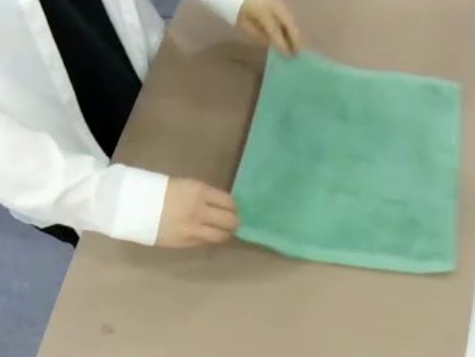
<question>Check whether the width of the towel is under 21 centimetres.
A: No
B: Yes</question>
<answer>A</answer>
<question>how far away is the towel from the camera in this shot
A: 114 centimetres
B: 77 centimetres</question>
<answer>B</answer>
